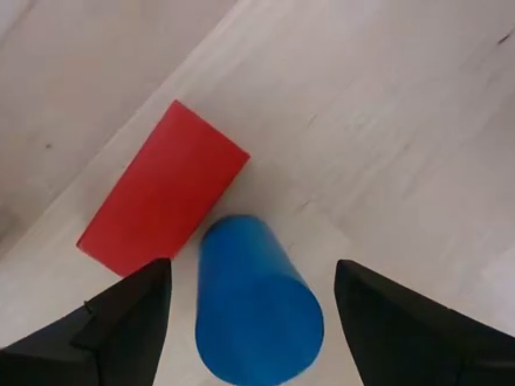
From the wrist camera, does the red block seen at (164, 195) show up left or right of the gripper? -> Left
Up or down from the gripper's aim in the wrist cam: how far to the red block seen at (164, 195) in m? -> 0.016 m up
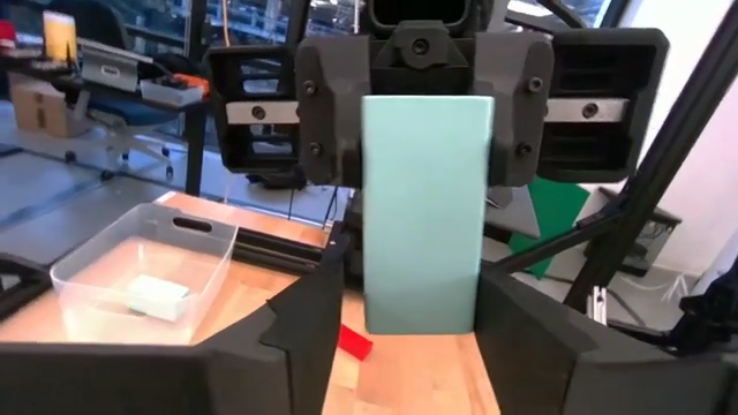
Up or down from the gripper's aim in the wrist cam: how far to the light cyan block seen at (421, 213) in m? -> 0.021 m up
